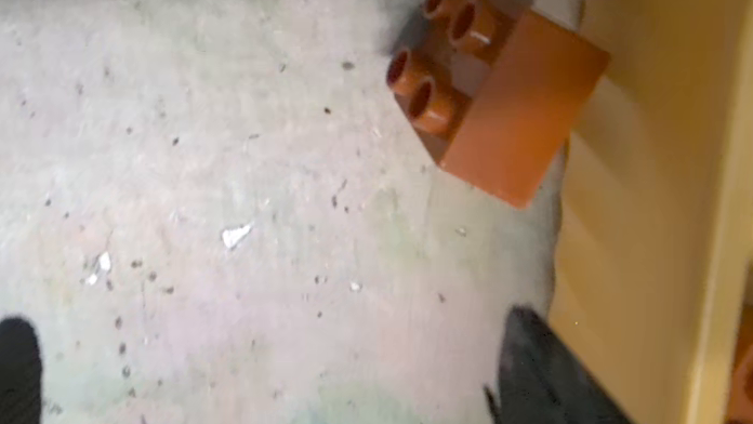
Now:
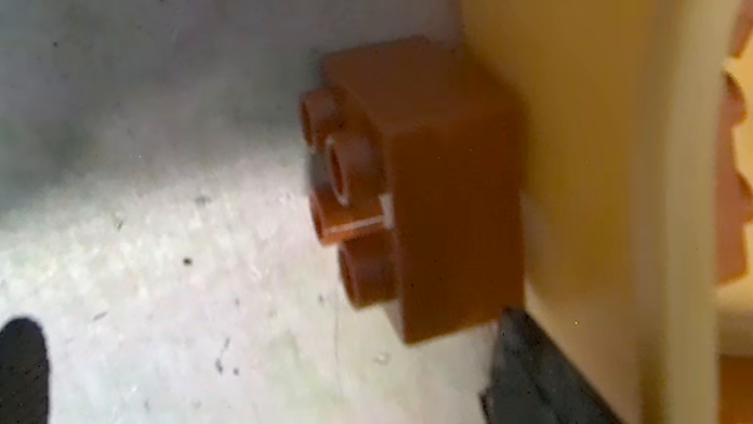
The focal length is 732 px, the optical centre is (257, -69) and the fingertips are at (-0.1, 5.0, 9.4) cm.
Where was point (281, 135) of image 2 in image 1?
[417, 28]
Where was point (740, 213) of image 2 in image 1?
out of view
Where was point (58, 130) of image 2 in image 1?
out of view
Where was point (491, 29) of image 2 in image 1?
out of view
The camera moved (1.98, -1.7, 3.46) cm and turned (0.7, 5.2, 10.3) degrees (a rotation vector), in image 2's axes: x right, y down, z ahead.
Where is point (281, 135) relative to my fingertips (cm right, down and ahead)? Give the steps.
In image 1: (417, 28)
Lens distortion: small
With the camera's turn undone = (417, 28) rotated by (-0.7, -5.2, -10.3) degrees = (364, 12)
Disparity in y = 12 − 135 = -123 px
Pixels from centre = 12 − (-69) = 81 px
Depth = (focal length × move down − pixels from centre × move ahead) / disparity = (732 × (-1.7) − 81 × 3.46) / (-123) = (-1244.4 − 280.26) / (-123) = -1524.66 / (-123) = 12.4 cm
Right of the camera ≈ 0.4 cm
Down from the camera ≈ 3.2 cm
Offset = (right, down, depth) − fingertips = (0.4, 3.2, 12.4) − (-0.1, 5.0, 9.4) = (0.5, -1.8, 3.0) cm
If I closed now, would that point be between the fingertips? no
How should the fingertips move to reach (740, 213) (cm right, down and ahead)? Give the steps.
In image 1: out of view, so can't triangulate
Depth ≈ 11.1 cm
Right of the camera ≈ 7.3 cm
Down from the camera ≈ 4.0 cm
Offset = (right, down, depth) − fingertips = (7.3, 4.0, 11.1) − (-0.1, 5.0, 9.4) = (7.4, -1.0, 1.7) cm
If I closed now, would that point be between the fingertips? no
